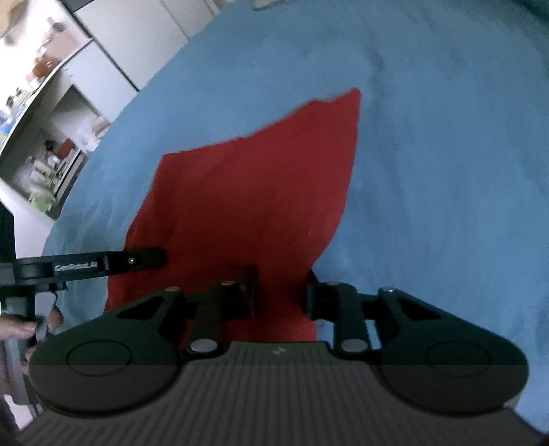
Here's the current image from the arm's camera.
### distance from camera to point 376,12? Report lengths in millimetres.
Roughly 357 mm from the viewpoint.

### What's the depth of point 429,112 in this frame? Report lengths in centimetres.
Around 18.2 cm.

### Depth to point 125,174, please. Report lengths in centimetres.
The depth is 35.3 cm.

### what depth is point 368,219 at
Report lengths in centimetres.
Roughly 15.8 cm.

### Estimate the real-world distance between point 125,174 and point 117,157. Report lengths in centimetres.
About 9.5 cm apart.

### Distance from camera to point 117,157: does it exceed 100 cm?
no

